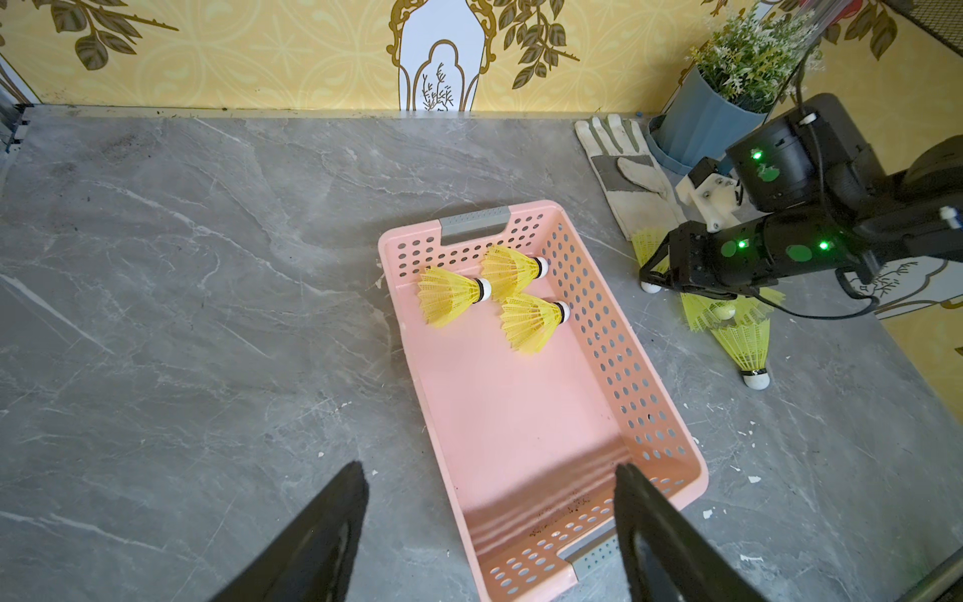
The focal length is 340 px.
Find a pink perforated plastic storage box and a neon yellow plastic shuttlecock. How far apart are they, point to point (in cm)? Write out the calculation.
Pink perforated plastic storage box: pixel (536, 423), depth: about 35.2 cm
Neon yellow plastic shuttlecock: pixel (449, 291), depth: about 34.4 cm
Gap in the image plane: about 15.8 cm
Depth gap = 35.2 - 34.4 = 0.8 cm
Distance = sqrt(gap in the image plane^2 + depth gap^2) = sqrt(15.8^2 + 0.8^2) = 15.8 cm
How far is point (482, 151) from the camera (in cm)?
52.1
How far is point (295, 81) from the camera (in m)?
0.464
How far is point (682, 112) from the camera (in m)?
0.554
